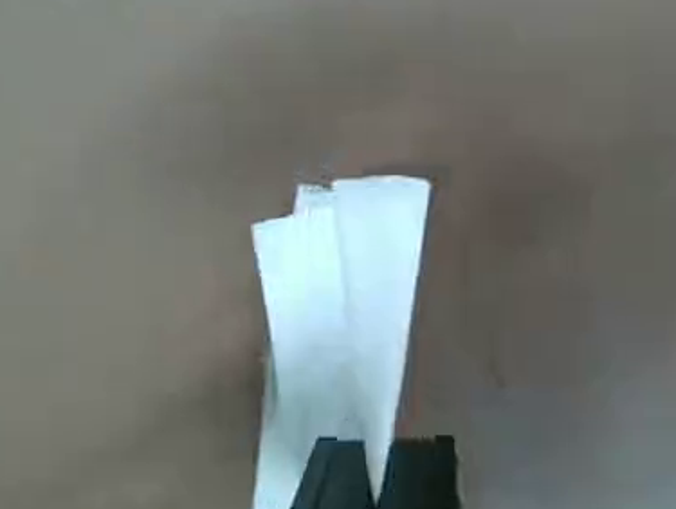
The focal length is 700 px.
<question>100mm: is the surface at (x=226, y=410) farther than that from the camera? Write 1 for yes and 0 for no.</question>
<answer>1</answer>
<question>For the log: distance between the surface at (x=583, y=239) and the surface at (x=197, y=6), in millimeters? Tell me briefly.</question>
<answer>Approximately 109mm.</answer>
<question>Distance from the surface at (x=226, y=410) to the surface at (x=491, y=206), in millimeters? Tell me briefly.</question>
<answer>Straight line: 94mm.</answer>
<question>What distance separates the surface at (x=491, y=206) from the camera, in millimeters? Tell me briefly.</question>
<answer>Roughly 173mm from the viewpoint.</answer>
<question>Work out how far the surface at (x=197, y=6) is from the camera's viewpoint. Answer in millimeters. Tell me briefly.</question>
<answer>It's about 161mm away.</answer>
